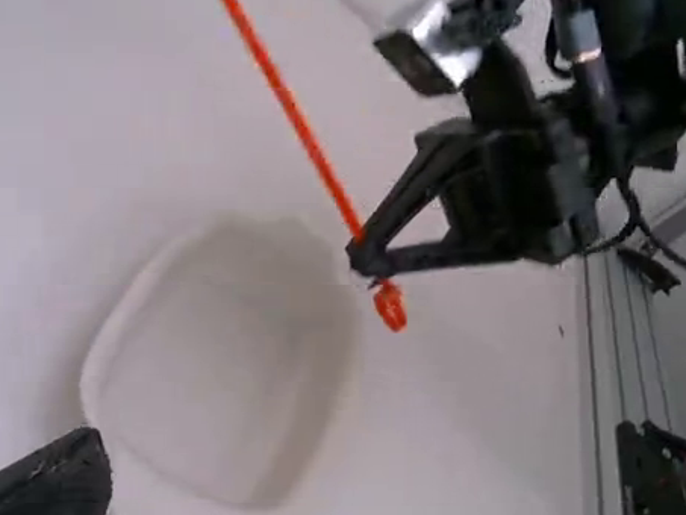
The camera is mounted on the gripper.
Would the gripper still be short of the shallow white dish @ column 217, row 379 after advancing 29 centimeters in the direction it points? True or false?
False.
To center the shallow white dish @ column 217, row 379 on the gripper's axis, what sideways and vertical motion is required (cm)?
Left 11.3 centimeters; down 16.8 centimeters.
